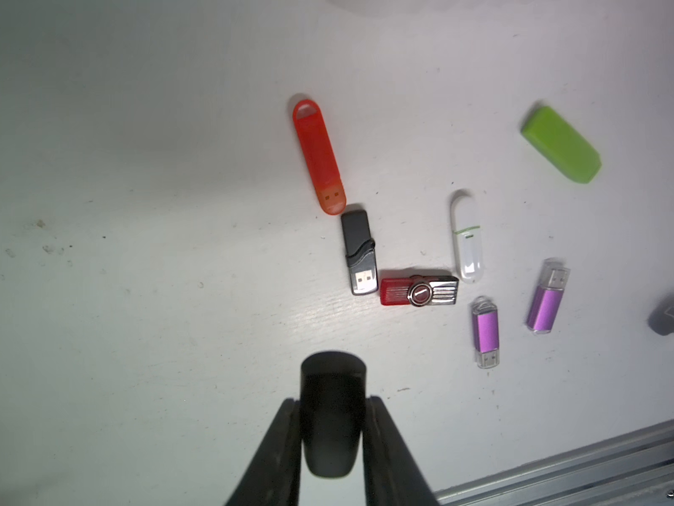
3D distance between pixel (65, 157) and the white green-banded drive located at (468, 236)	9.8 inches
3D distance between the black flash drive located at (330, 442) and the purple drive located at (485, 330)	6.6 inches
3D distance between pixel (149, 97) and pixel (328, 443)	7.2 inches
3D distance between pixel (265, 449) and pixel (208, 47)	7.1 inches
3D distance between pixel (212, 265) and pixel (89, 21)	5.3 inches
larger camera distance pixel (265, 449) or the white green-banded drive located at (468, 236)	The white green-banded drive located at (468, 236)
